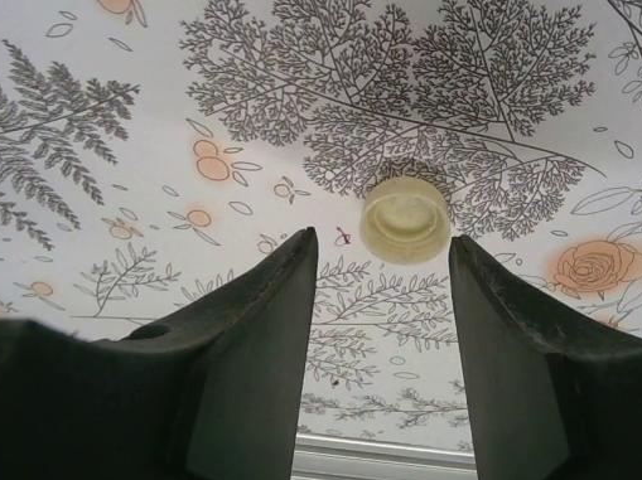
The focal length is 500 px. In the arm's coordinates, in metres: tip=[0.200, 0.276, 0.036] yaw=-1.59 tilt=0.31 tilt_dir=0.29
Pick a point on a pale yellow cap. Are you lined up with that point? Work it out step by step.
Pale yellow cap: pixel (405, 221)
Where the gripper would land: (389, 202)
Gap right in the picture ≈ 0.006 m
Gap up in the picture ≈ -0.007 m
Picture right, in the arm's axes = (cos(yaw), sin(yaw)) = (cos(-1.59), sin(-1.59)) = (-0.019, -1.000)
Picture up, in the arm's axes = (-sin(yaw), cos(yaw)) = (1.000, -0.019)
Move = gap right * picture right + gap up * picture up = 0.006 * (-0.019, -1.000) + (-0.007) * (1.000, -0.019) = (-0.007, -0.006) m
New position = tip + move = (0.200, 0.276) + (-0.007, -0.006) = (0.193, 0.270) m
Length of the move = sqrt((-0.007)^2 + (-0.006)^2) = 0.009 m
Lined up (within 0.02 m)? 0.009 < 0.02, so yes
